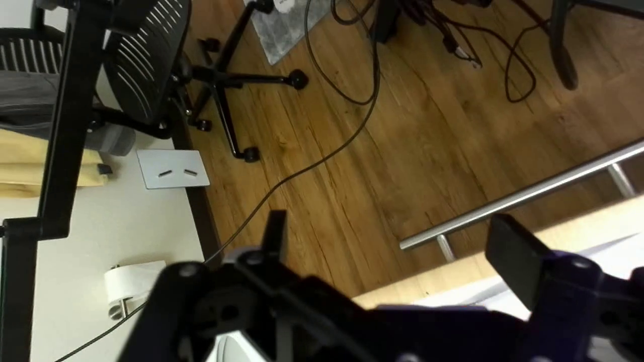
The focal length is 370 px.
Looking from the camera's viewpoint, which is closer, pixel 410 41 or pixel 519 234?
pixel 519 234

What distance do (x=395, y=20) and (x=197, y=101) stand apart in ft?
2.798

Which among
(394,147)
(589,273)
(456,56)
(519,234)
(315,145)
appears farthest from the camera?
(315,145)

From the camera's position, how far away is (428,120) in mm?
1094

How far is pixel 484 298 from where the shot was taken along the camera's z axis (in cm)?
27.6

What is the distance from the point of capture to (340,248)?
128.7 cm

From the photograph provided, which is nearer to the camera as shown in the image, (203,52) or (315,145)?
(315,145)

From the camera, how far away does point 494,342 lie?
8.5 centimetres

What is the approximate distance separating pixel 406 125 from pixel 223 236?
976mm

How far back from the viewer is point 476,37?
1014 mm

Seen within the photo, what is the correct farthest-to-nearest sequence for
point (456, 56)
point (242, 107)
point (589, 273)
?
point (242, 107)
point (456, 56)
point (589, 273)

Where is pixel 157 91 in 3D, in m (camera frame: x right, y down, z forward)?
(-0.497, -0.276, 1.114)

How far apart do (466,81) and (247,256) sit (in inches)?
41.44

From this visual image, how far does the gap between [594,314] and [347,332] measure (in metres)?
0.059

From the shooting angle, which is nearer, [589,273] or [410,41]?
[589,273]

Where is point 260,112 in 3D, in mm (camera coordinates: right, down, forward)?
(-255, -292, 1529)

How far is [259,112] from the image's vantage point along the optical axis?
60.37 inches

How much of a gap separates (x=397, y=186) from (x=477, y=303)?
0.886 metres

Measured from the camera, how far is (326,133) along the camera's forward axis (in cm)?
132.7

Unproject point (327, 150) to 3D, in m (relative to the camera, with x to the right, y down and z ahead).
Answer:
(0.021, -0.117, 1.323)

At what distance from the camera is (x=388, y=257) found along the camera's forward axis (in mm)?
1170

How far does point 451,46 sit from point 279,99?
67.8cm

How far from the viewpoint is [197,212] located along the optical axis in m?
1.653
